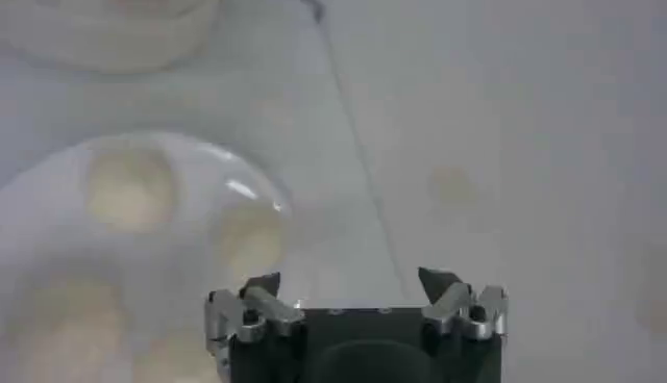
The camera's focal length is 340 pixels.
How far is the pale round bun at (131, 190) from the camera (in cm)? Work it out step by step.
Real span ≈ 8.8 cm
Endpoints: (131, 146), (131, 231)
Apparent span = 231 − 146 = 85 px
Distance = focal length × real span / apparent span = 340 × 8.8 / 85 = 35.2 cm
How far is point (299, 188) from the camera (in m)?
0.477
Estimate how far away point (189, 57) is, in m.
0.443
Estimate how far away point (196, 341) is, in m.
0.350
